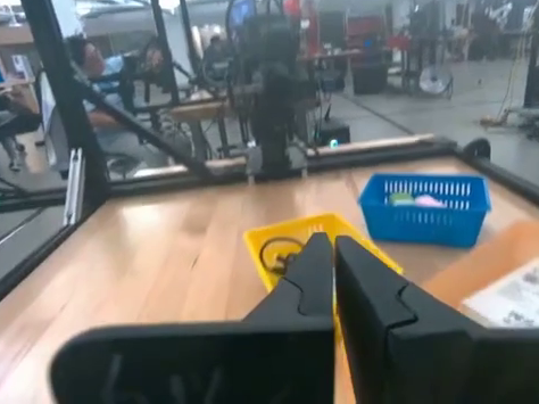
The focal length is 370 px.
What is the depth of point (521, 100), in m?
3.807
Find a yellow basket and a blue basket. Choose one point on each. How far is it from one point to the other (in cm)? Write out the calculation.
Yellow basket: pixel (297, 229), depth ≈ 43.2 cm
Blue basket: pixel (448, 225), depth ≈ 43.4 cm
Gap in the image plane ≈ 17.8 cm
Depth gap = 43.4 - 43.2 = 0.2 cm
Distance = √(gap in the image plane² + depth gap²) = √(17.8² + 0.2²) = 17.8 cm
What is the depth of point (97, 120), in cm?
69.8
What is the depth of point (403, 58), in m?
4.174
